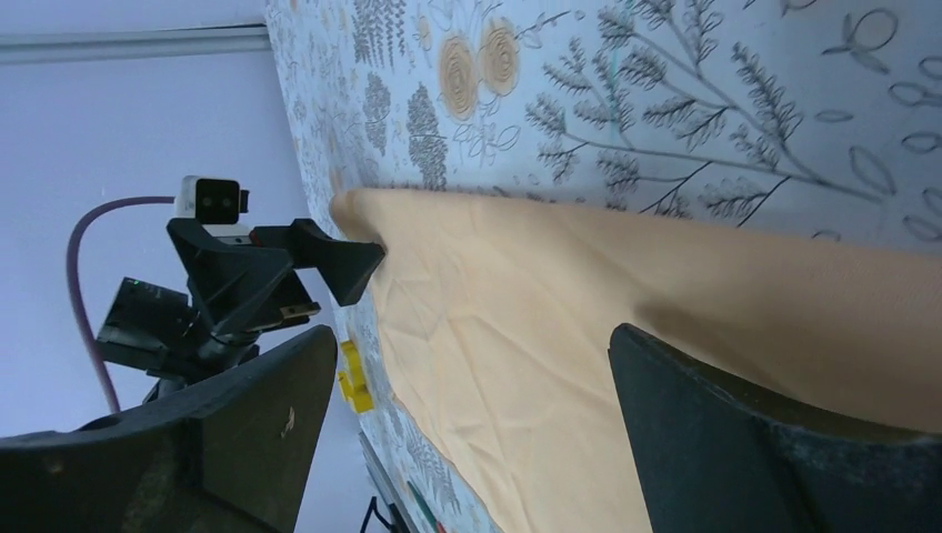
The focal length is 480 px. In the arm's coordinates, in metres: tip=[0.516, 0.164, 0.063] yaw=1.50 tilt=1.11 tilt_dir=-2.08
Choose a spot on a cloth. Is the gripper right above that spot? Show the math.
Cloth: at (511, 278)
Going straight down, the gripper lands at: (604, 289)
Offset right in the picture ≈ -0.061 m
Offset up in the picture ≈ -0.024 m (as if seen from straight overhead; perspective puts the point's pixel above the landing spot)
Picture right, in the arm's axes = (cos(yaw), sin(yaw)) = (cos(1.50), sin(1.50)) = (0.071, 0.997)
Picture up, in the arm's axes = (-sin(yaw), cos(yaw)) = (-0.997, 0.071)
Move = offset right * picture right + offset up * picture up = -0.061 * (0.071, 0.997) + (-0.024) * (-0.997, 0.071) = (0.020, -0.063) m
Goal = tip + move = (0.516, 0.164) + (0.020, -0.063) = (0.536, 0.101) m
Distance to move = sqrt(0.020^2 + (-0.063)^2) = 0.066 m
Lined up (within 0.02 m)? 0.066 >= 0.02, so no
